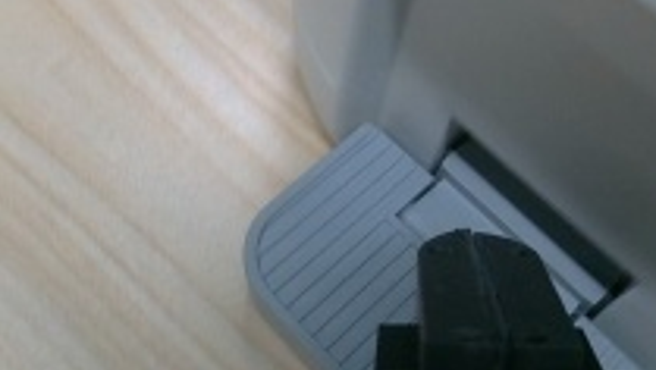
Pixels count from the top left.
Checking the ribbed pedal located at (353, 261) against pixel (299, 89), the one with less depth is the ribbed pedal located at (353, 261).
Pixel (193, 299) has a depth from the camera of 12.0 cm.
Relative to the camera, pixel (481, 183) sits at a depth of 11.2 cm.
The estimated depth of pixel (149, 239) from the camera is 12.6 cm.
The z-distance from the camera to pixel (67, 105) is 14.0 cm.
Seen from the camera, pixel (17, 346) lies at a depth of 11.1 cm.
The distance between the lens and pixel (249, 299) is 12.2 cm.
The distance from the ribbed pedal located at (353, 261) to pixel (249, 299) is 2.1 cm.
